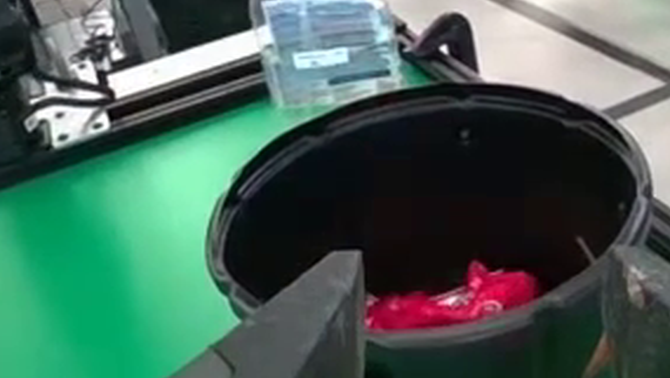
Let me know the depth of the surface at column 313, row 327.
8.1 centimeters
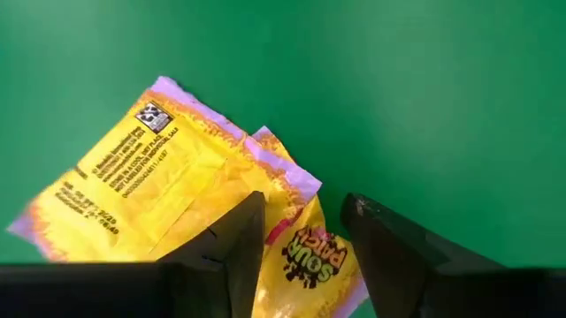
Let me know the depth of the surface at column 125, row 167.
11.2 centimeters
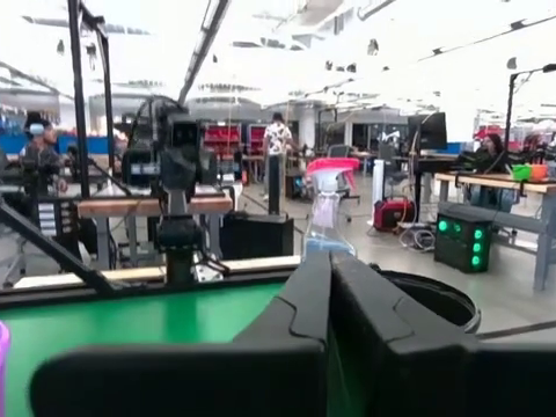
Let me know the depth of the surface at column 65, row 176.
211.1 centimeters
